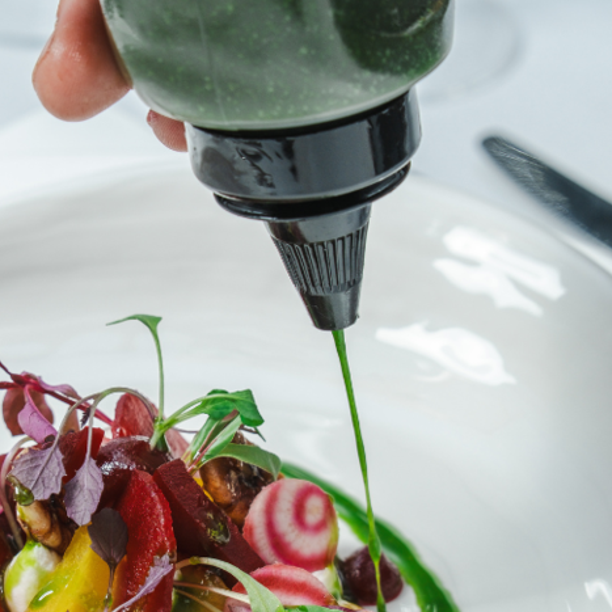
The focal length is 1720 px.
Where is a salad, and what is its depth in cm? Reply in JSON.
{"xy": [133, 610], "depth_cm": 37.8}
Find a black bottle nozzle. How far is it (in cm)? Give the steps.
Location: (313, 195)
Edge pixels: (279, 133), (355, 319)
Size in the image = sqrt((355 - 279)^2 + (319 - 133)^2) = 201 px
Physical size ≈ 3.8 cm
Distance from the camera = focal length * physical size / size in the image = 1720 * 3.8 / 201 = 32.5 cm
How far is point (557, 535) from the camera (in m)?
0.414
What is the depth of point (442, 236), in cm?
48.1
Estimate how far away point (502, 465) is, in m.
0.442
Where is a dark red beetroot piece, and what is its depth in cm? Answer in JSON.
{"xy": [138, 570], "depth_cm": 37.8}
